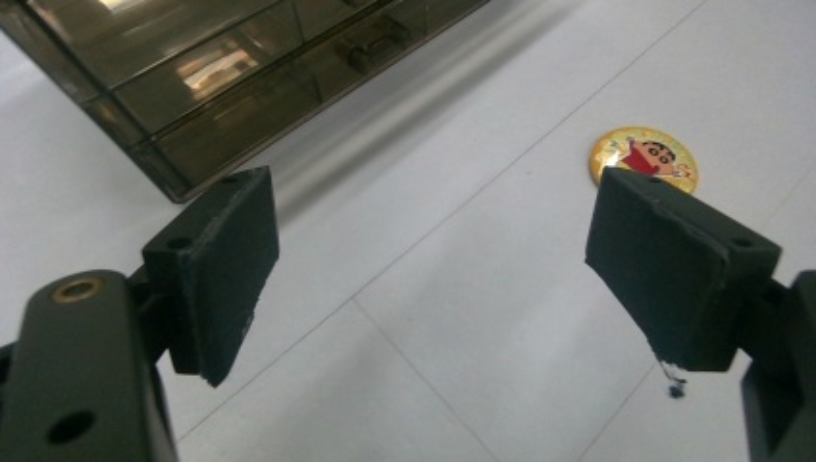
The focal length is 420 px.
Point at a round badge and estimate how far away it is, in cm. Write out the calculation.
Pixel: (636, 149)
Endpoints: (592, 152), (694, 163)
Apparent span = √((694 - 592)² + (163 - 152)²) = 103 px
True span ≈ 4.2 cm
Distance = focal length · true span / apparent span = 420 · 4.2 / 103 = 17.1 cm
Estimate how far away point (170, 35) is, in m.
0.14
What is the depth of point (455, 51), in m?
0.22
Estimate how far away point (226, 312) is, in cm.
7.9
